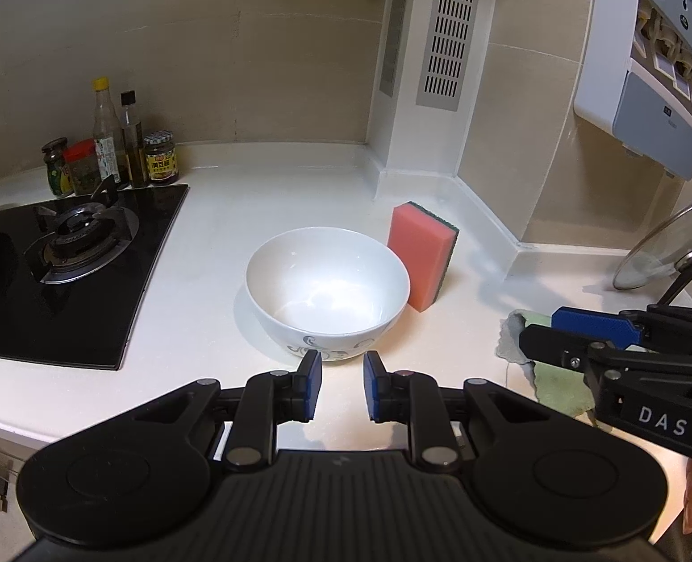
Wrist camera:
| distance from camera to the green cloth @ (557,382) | 25.2 centimetres. |
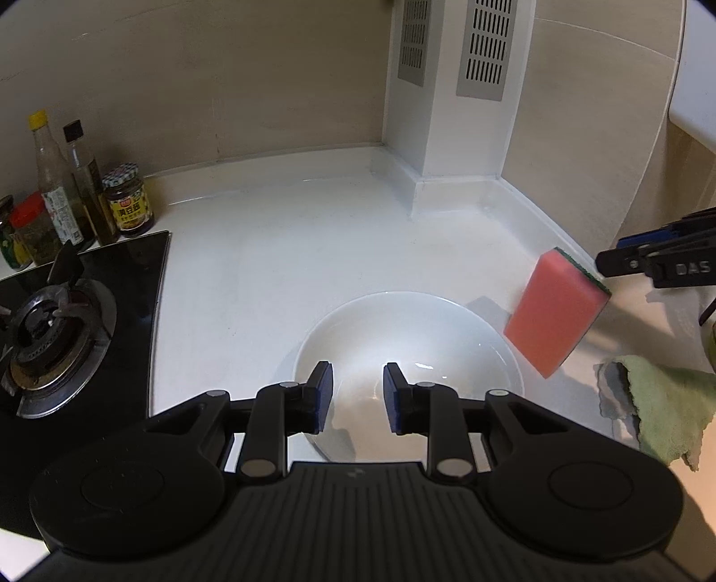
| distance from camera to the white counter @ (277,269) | 32.5 centimetres. |
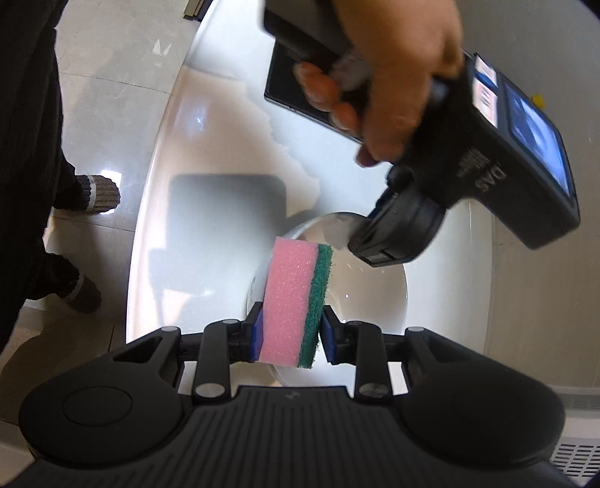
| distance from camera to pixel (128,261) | 73.5 centimetres. |
